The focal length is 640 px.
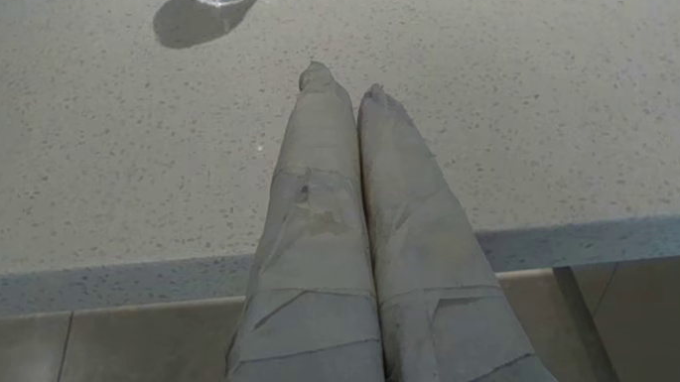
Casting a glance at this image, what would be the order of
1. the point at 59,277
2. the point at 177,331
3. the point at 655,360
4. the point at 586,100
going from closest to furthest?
the point at 59,277, the point at 586,100, the point at 655,360, the point at 177,331

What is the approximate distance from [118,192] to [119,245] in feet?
0.125

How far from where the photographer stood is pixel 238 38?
457mm

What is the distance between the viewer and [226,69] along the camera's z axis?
0.432m

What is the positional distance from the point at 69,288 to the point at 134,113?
0.405 ft

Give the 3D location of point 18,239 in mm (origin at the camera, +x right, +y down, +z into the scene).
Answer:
(-174, 26, 338)

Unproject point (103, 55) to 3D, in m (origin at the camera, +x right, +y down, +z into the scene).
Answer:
(-0.170, -0.098, 0.447)

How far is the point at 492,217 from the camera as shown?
1.147ft

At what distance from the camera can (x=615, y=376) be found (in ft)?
3.782

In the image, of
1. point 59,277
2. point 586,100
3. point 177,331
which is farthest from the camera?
point 177,331

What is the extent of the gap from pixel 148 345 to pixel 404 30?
3.098ft

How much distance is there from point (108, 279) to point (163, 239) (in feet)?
0.114

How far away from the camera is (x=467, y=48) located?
446mm

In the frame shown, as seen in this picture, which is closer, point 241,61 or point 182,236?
point 182,236

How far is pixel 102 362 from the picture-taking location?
1188 mm

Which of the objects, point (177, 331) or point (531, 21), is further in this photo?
point (177, 331)

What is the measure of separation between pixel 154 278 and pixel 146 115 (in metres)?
0.118

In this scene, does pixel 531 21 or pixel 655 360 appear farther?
pixel 655 360

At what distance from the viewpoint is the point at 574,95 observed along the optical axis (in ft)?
1.352

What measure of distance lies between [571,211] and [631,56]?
0.150 meters

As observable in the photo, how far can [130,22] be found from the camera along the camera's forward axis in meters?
0.473

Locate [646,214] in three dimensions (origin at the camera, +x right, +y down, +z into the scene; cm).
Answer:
(16.5, 1.2, 35.3)

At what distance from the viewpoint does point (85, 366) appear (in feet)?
3.877
